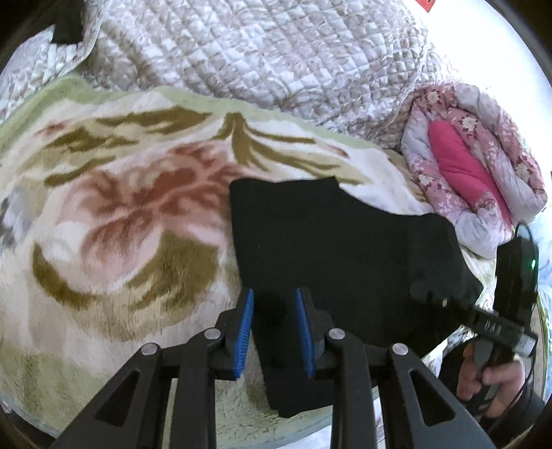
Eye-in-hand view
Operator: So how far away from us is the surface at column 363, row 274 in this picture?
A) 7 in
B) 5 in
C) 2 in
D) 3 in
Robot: A)
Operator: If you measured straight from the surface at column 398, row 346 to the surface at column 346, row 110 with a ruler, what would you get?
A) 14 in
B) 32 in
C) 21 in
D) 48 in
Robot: C)
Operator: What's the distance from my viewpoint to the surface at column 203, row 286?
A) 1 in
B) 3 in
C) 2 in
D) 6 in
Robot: D)
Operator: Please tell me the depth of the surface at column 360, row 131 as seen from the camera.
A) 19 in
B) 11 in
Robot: A)
